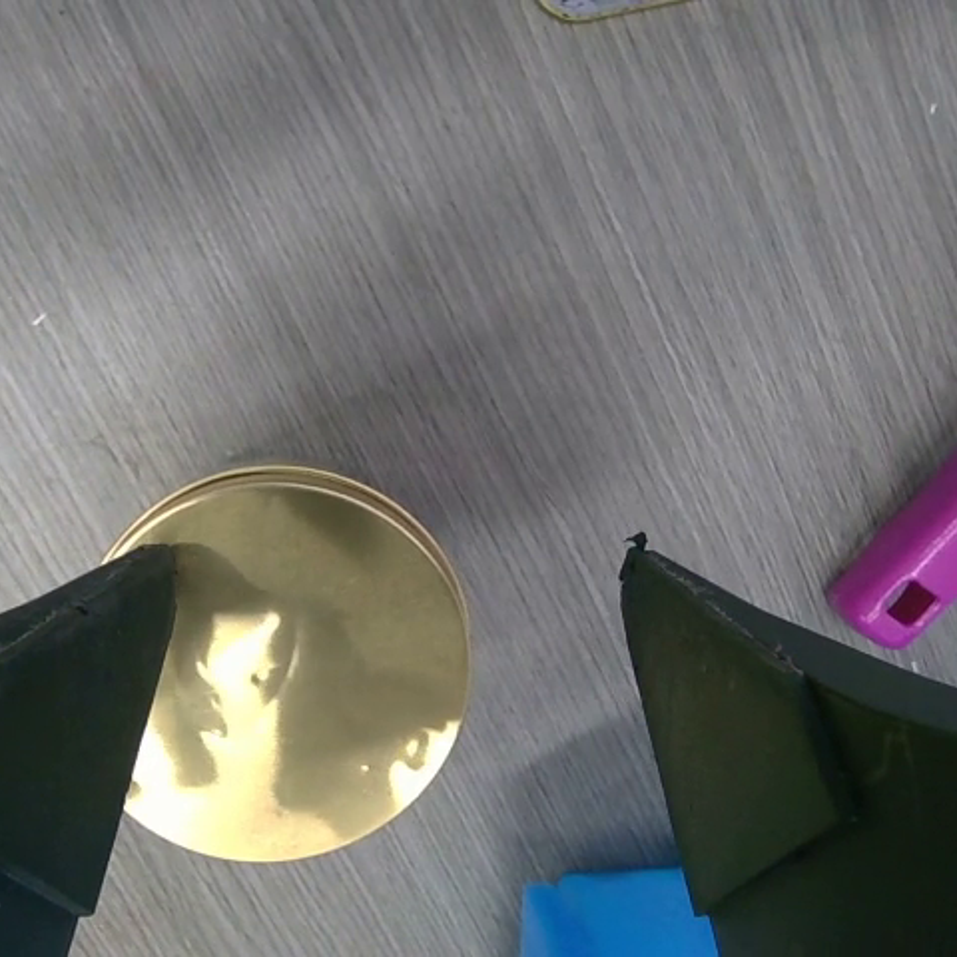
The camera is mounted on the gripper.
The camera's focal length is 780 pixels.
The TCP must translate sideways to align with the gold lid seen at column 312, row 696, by 1.6 cm to the left.
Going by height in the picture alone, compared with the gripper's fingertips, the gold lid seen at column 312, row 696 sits lower.
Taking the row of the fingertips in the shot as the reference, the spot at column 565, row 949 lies below it.
